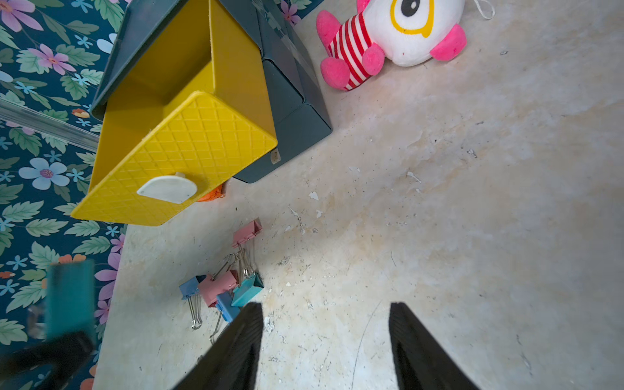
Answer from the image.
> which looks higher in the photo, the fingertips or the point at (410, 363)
the fingertips
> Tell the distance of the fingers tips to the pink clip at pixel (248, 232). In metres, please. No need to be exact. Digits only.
0.29
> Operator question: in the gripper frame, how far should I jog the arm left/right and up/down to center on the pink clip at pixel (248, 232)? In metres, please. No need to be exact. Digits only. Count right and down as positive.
-0.12, 0.13
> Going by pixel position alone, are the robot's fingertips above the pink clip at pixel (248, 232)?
no
